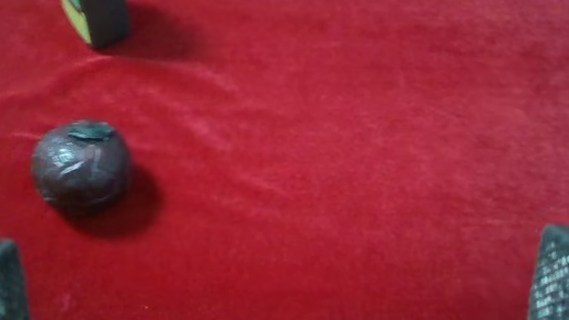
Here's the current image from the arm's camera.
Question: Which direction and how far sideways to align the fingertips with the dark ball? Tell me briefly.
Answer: 0.104 meters left, roughly.

